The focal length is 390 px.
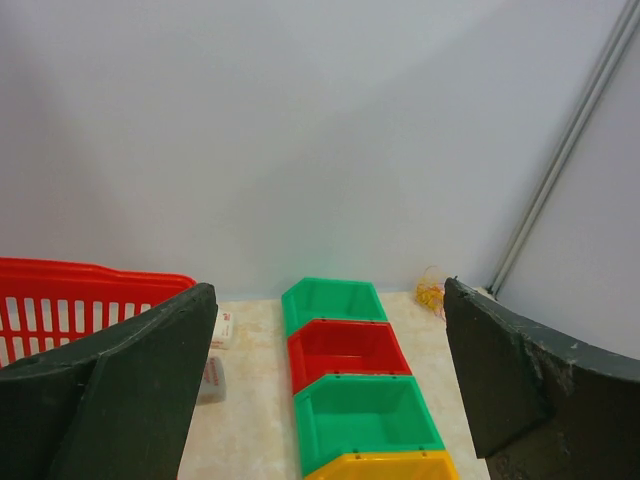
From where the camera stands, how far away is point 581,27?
0.764 m

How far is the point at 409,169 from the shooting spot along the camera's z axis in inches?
31.17

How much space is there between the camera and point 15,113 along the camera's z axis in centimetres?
51.9

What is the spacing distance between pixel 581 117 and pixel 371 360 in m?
0.703

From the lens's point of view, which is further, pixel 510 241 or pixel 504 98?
pixel 510 241

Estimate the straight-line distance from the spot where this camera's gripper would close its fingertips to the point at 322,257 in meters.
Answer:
0.678

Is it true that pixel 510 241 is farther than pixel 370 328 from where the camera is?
Yes

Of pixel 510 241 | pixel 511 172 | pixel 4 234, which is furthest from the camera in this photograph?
pixel 510 241

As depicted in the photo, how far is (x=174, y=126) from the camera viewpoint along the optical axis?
0.597 meters

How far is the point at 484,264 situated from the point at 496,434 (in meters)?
1.007

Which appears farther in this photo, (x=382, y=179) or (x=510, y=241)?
(x=510, y=241)

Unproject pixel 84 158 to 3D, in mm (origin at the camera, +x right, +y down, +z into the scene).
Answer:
(-358, -122, 575)

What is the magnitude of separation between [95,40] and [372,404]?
64.6 cm

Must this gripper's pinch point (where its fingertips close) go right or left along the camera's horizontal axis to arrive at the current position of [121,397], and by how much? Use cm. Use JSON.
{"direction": "left", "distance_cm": 4.5}

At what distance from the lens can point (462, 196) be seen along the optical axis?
2.892ft

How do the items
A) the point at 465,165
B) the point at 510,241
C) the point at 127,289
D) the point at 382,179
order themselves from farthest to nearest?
the point at 510,241 → the point at 465,165 → the point at 382,179 → the point at 127,289

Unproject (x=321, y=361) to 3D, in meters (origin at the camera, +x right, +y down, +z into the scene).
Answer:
(-0.007, 0.212, 0.686)

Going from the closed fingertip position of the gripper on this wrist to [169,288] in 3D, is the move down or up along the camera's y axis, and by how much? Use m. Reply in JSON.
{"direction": "down", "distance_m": 0.032}

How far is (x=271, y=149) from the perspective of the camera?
67.0cm

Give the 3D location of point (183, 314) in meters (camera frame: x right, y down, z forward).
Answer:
(-0.042, 0.022, 0.116)

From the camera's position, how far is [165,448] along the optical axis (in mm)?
104

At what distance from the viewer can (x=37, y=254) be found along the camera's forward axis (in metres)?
0.619

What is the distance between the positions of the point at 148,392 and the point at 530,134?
3.119ft

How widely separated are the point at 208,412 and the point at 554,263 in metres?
0.832

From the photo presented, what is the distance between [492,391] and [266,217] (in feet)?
2.145

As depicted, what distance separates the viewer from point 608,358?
7.7 cm

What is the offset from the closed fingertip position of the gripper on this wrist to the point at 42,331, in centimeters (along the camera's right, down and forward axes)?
(-30.3, 7.8, 26.4)
